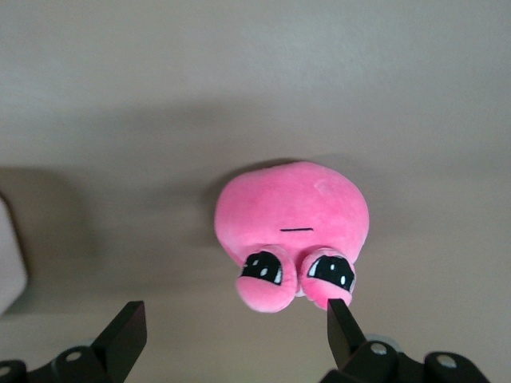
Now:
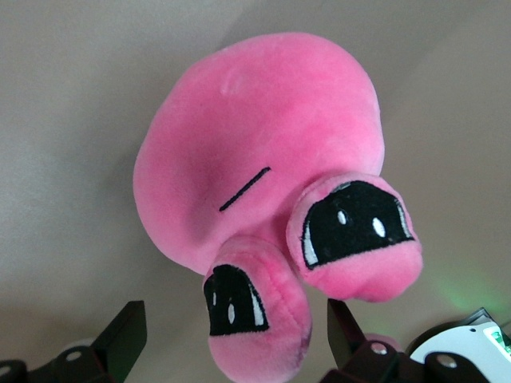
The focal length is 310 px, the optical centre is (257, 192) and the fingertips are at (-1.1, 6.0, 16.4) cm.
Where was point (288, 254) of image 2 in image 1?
[298, 267]
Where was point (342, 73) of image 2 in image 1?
[361, 216]
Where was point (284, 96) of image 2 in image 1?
[336, 207]
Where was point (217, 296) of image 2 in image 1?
[259, 262]
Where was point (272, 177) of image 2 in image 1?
[311, 234]
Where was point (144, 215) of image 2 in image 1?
[227, 208]
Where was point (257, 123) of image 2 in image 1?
[320, 209]
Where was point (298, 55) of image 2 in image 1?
[350, 195]
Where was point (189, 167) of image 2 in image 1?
[281, 203]
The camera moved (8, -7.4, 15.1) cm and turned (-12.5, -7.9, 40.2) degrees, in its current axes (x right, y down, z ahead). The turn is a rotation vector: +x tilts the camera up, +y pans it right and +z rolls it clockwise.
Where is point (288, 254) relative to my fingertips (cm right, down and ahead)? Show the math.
In image 1: (298, 267)
Lens distortion: small
Without the rotation = (298, 267) rotated by (12.5, 7.9, -40.2) degrees = (355, 145)
Disparity in y = 145 − 254 = -109 px
Pixels from centre = 145 − 192 = -47 px
Depth = (focal length × move down − pixels from centre × move ahead) ÷ disparity = (310 × (-7.4) − (-47) × 15.1) ÷ (-109) = (-2294 − (-709.7)) ÷ (-109) = -1584.3 ÷ (-109) = 14.5 cm
Right of the camera = (x − centre x) × depth ÷ focal length = (288 − 257) × 14.5 ÷ 310 = 1.4 cm
Down from the camera = (y − centre y) × depth ÷ focal length = (254 − 192) × 14.5 ÷ 310 = 2.9 cm
Offset = (right, down, depth) − fingertips = (1.4, 2.9, 14.5) − (-1.1, 6.0, 16.4) = (2.5, -3.1, -1.9) cm
Between the fingers? no
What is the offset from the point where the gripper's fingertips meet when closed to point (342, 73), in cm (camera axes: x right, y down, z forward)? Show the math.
In image 1: (361, 216)
Lens distortion: small
Without the rotation = (361, 216) rotated by (12.5, 7.9, -40.2) degrees = (378, 57)
Disparity in x = 378 − 342 = 36 px
Pixels from centre = 378 − 257 = 121 px
Depth = (focal length × move right − pixels from centre × move ahead) ÷ disparity = (310 × 8 − 121 × 15.1) ÷ 36 = (2480 − 1827.1) ÷ 36 = 652.9 ÷ 36 = 18.1 cm
Right of the camera = (x − centre x) × depth ÷ focal length = (342 − 257) × 18.1 ÷ 310 = 5.0 cm
Down from the camera = (y − centre y) × depth ÷ focal length = (73 − 192) × 18.1 ÷ 310 = -6.9 cm
Offset = (right, down, depth) − fingertips = (5.0, -6.9, 18.1) − (-1.1, 6.0, 16.4) = (6.1, -12.9, 1.7) cm
Between the fingers? no
